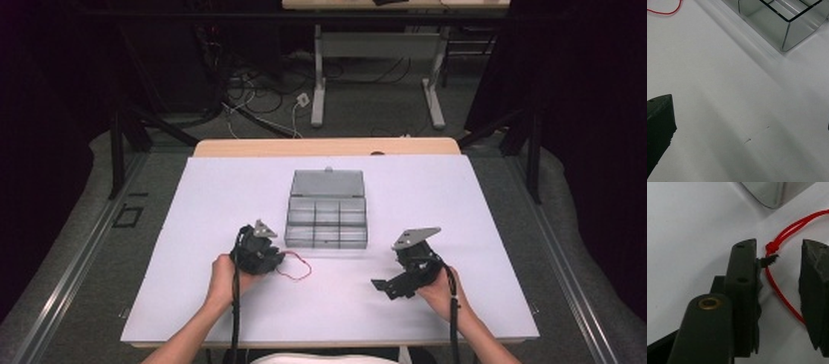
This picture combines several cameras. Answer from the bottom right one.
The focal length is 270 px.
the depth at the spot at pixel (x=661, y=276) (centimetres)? Maybe 11.6 centimetres.
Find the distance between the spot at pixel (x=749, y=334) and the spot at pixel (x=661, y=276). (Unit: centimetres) Straight line: 5.5 centimetres.
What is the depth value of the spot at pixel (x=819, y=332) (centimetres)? About 7.6 centimetres.
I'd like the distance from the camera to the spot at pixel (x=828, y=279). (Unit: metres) 0.071 metres or so.
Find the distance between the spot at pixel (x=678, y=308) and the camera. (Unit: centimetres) Roughly 11.1 centimetres.
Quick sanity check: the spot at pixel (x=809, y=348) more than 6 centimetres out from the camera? Yes.
